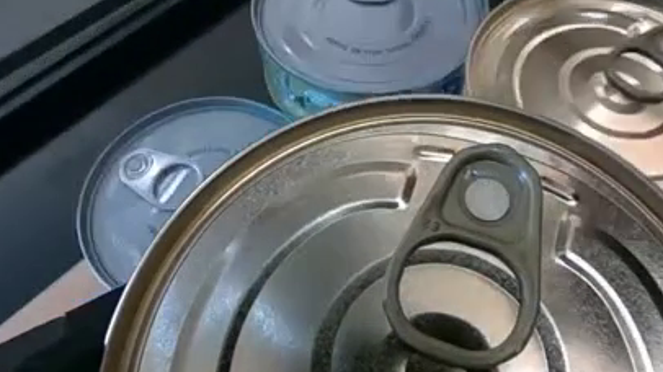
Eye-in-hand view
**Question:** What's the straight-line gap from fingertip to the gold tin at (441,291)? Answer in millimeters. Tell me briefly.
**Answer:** From the end effector fingertips to the gold tin at (441,291) it is 28 mm.

